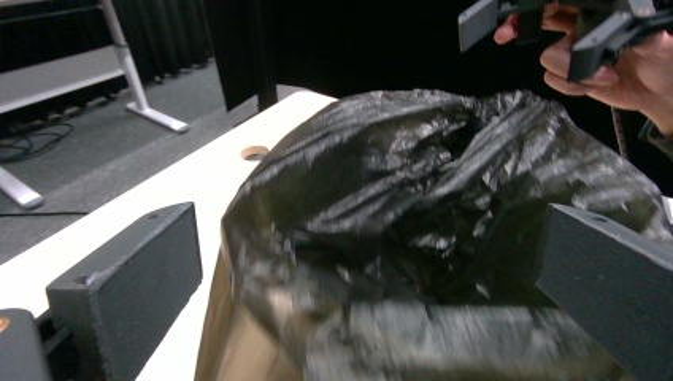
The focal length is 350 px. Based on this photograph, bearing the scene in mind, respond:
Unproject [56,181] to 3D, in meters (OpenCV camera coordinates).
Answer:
(-1.260, -0.041, 1.535)

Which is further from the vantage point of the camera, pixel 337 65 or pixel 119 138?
pixel 119 138

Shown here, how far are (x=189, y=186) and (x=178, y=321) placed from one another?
0.217 metres

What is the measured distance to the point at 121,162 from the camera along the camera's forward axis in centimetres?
165.3

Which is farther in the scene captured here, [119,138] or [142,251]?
[119,138]

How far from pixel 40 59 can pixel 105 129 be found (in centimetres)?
41.4

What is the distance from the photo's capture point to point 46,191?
58.45 inches

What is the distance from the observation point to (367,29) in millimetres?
1360

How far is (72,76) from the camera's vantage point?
1.782 m

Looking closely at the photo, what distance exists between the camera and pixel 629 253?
0.063 metres

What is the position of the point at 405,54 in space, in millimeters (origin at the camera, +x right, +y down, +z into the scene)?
(254, -502, 1268)

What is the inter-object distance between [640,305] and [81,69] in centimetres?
232.8

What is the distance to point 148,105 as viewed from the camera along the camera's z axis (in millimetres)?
2114

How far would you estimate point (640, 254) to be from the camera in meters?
0.061

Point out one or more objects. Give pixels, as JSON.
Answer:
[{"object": "bag", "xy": [413, 183]}]

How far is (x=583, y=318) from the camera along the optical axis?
74 mm

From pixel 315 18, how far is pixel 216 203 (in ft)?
4.337

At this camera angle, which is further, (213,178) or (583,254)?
(213,178)
